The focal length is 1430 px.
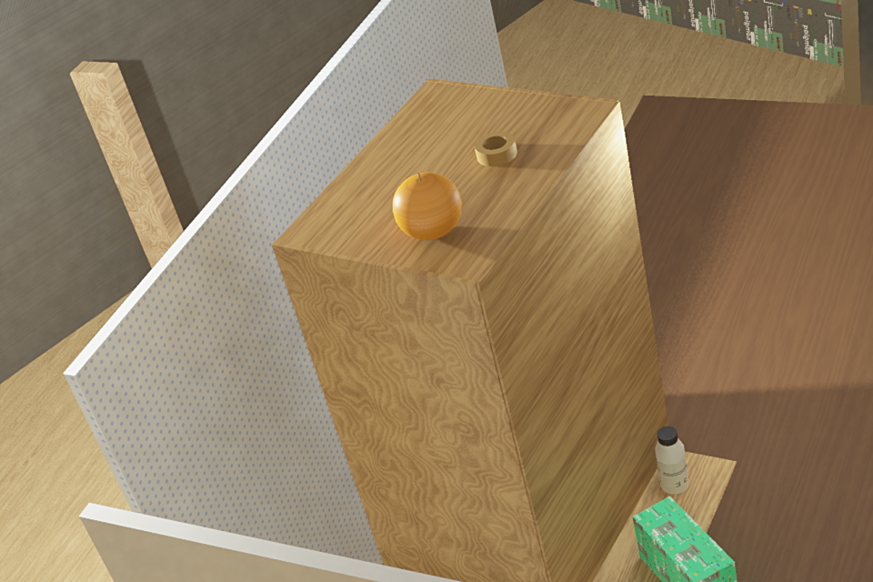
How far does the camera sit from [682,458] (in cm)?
215.2

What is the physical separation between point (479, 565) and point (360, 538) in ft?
2.751

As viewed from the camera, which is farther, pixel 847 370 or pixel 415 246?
pixel 847 370

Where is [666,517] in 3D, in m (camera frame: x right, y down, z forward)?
(0.328, 0.325, 2.038)

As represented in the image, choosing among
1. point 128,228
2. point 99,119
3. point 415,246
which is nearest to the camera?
point 415,246

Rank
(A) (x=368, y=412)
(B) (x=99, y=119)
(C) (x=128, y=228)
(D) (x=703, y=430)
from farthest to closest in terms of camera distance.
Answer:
(C) (x=128, y=228), (B) (x=99, y=119), (D) (x=703, y=430), (A) (x=368, y=412)

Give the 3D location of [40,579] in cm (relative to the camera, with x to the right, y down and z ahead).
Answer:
(-98.7, 72.0, 355.2)

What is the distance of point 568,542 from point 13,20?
255.1 cm

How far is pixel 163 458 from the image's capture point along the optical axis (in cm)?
221.3

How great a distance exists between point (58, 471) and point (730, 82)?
8.025ft

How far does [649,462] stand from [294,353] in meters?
0.685

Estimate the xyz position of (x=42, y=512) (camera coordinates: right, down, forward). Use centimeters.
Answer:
(-103.6, 58.2, 374.4)

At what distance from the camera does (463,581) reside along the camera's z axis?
6.812ft

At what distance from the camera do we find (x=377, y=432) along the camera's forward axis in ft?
6.366

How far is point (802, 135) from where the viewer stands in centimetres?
285.6

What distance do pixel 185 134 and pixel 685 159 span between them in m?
2.004

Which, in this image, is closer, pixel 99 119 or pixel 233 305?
pixel 233 305

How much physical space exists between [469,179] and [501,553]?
0.533 metres

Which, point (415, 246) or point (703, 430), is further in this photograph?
point (703, 430)

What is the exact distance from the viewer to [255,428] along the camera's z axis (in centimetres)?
244.0

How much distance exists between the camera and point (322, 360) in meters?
1.898

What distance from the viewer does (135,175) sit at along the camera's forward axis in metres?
4.019

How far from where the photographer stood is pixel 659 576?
2.061 meters
